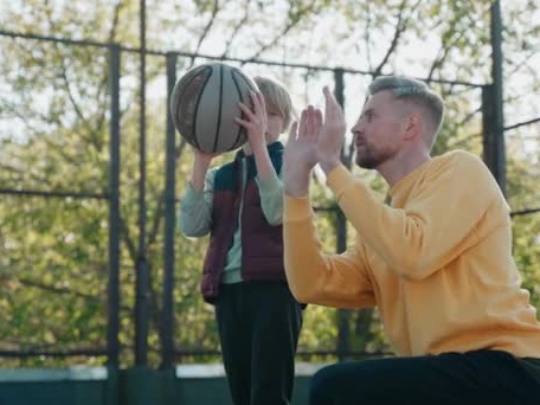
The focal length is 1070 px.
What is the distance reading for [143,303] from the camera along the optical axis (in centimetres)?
520

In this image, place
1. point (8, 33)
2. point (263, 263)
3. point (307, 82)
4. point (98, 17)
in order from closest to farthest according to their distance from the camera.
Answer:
point (263, 263) → point (8, 33) → point (307, 82) → point (98, 17)

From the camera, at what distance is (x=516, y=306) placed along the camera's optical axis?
2.28 metres

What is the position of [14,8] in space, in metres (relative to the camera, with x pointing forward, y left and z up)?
(8.62, 2.07, 1.57)

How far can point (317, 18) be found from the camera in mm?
8631

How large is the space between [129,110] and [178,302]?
10.7 ft

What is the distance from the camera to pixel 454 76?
841 centimetres

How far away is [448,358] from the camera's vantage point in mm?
2218

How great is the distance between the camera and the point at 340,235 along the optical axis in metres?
5.76

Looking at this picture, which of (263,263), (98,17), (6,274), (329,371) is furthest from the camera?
(98,17)

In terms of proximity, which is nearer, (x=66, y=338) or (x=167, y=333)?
(x=167, y=333)

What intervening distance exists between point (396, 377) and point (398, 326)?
262mm

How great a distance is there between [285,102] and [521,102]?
15.2 ft

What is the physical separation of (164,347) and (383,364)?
123 inches

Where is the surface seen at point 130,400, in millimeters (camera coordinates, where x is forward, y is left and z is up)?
(5171, 676, -965)

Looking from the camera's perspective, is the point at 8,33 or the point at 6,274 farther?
the point at 6,274

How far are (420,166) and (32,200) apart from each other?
5.50 metres

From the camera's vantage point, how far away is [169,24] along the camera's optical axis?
361 inches

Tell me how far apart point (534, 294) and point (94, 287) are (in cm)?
295

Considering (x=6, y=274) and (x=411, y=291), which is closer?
(x=411, y=291)

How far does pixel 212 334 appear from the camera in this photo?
602 cm

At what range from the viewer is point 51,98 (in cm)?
773

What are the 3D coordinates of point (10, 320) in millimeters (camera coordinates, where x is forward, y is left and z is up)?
(7182, 1760, -798)
